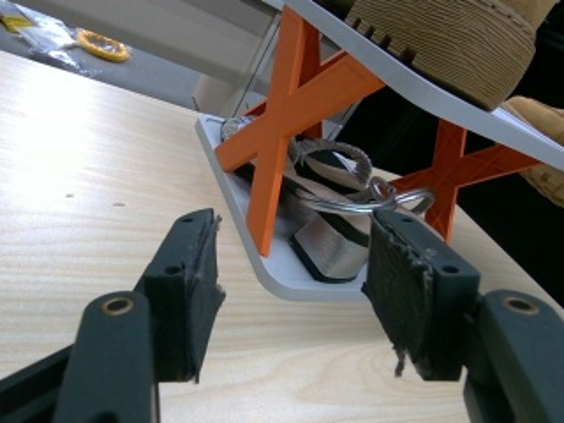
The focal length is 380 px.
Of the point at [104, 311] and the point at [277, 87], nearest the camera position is the point at [104, 311].
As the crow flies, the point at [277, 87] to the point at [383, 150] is 1.304 m.
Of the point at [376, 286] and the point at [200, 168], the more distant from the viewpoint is the point at [200, 168].
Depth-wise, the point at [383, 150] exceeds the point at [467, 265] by 1.461 m.
